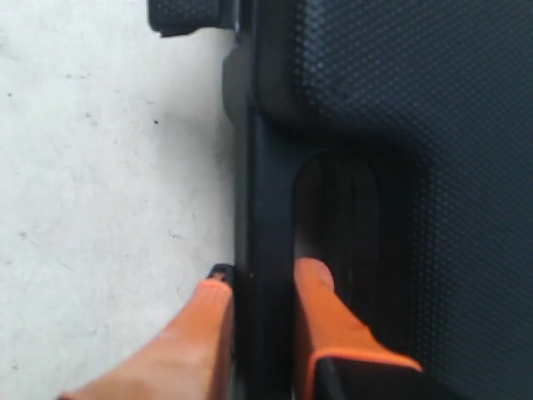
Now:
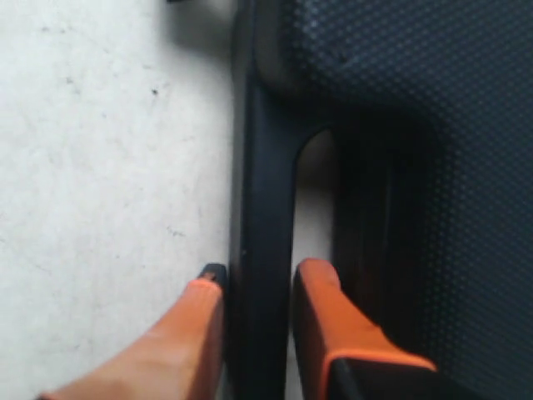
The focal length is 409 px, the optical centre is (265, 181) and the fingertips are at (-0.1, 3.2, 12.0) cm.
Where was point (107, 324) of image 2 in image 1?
[120, 312]
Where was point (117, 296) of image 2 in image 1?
[127, 288]
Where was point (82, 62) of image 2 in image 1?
[98, 100]
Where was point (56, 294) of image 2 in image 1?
[78, 287]
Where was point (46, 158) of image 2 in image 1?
[70, 177]
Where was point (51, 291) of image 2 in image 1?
[74, 285]
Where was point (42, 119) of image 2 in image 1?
[67, 146]
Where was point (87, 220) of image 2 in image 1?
[103, 226]
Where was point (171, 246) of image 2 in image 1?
[171, 246]
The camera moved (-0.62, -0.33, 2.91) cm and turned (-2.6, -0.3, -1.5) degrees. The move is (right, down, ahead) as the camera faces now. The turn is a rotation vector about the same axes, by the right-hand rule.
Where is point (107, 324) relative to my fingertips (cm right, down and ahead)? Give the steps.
Match in image 1: (120, 312)
Lens distortion: small
With the camera's turn undone = (120, 312) rotated by (2.6, 0.3, 1.5) degrees = (121, 288)
Disparity in y = 288 - 324 = -36 px
Pixels from centre = 288 - 181 = 107 px
Depth = (focal length * move down - pixels from centre * move ahead) / disparity = (409 * (-0.33) - 107 * 2.91) / (-36) = (-134.97 - 311.37) / (-36) = -446.34 / (-36) = 12.4 cm
Right of the camera = (x - centre x) * depth / focal length = (107 - 265) * 12.4 / 409 = -4.8 cm
Down from the camera = (y - centre y) * depth / focal length = (324 - 181) * 12.4 / 409 = 4.3 cm
From the fingertips = (right, down, depth) - fingertips = (-4.8, 4.3, 12.4) - (-0.1, 3.2, 12.0) = (-4.7, 1.1, 0.4) cm
Between the fingers? maybe
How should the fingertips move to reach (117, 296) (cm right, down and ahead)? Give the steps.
Match in image 1: (127, 288)
Lens distortion: small
With the camera's turn undone = (127, 288) rotated by (2.6, 0.3, 1.5) degrees = (128, 265)
Disparity in y = 265 - 296 = -31 px
Pixels from centre = 265 - 181 = 84 px
Depth = (focal length * move down - pixels from centre * move ahead) / disparity = (409 * (-0.33) - 84 * 2.91) / (-31) = (-134.97 - 244.44) / (-31) = -379.41 / (-31) = 12.2 cm
Right of the camera = (x - centre x) * depth / focal length = (117 - 265) * 12.2 / 409 = -4.4 cm
Down from the camera = (y - centre y) * depth / focal length = (296 - 181) * 12.2 / 409 = 3.4 cm
From the fingertips = (right, down, depth) - fingertips = (-4.4, 3.4, 12.2) - (-0.1, 3.2, 12.0) = (-4.3, 0.2, 0.2) cm
Between the fingers? maybe
